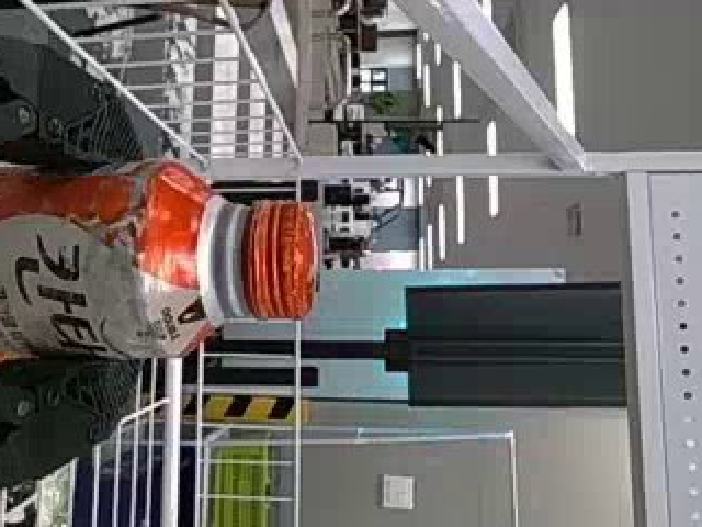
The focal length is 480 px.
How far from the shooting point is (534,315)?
132.4 cm

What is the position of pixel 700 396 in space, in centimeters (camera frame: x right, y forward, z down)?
(24.2, 34.9, 9.2)

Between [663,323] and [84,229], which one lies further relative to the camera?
[663,323]

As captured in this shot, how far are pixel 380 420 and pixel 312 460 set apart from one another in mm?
328

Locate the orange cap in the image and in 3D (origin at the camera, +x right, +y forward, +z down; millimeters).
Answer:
[281, 260], at (-20, 134, -1)

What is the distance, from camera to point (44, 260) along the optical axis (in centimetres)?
12.4

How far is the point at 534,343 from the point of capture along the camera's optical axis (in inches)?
51.77

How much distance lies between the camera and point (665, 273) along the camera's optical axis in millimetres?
358

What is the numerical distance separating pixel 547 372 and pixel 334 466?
104.3 centimetres

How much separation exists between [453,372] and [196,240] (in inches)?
49.82

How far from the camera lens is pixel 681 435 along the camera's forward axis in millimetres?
348

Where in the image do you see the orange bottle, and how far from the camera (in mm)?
(38, 264), 125 mm

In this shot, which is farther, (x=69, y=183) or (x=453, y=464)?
(x=453, y=464)

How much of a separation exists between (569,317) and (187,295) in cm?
135.2

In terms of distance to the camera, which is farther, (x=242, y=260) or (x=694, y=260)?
(x=694, y=260)

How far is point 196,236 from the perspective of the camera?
0.430ft

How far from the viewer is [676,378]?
35.1cm

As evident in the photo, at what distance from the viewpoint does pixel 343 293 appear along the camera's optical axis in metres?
2.055

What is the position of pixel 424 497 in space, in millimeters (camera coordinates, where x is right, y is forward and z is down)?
(289, 1922, 933)
